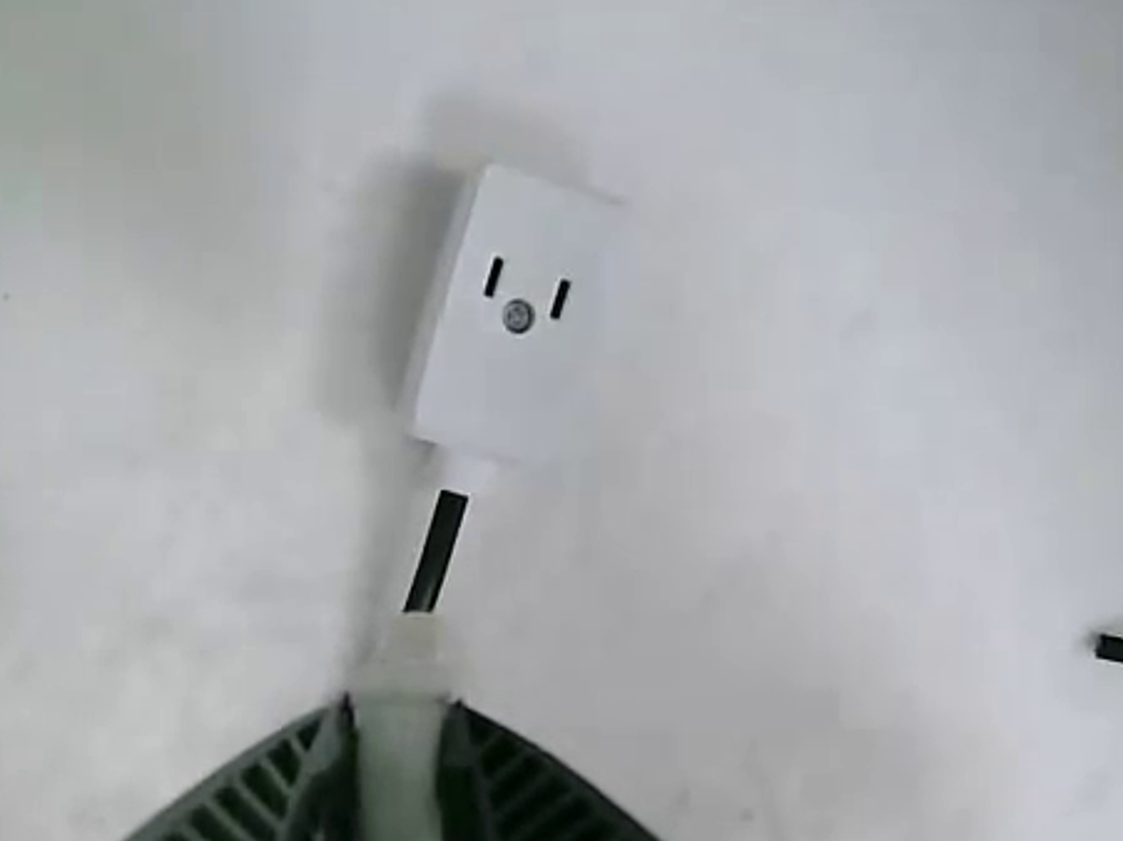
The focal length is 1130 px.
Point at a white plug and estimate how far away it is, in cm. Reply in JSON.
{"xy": [499, 374], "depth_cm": 17.7}
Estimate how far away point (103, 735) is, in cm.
19.8
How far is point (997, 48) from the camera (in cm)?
19.0
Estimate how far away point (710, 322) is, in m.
0.20
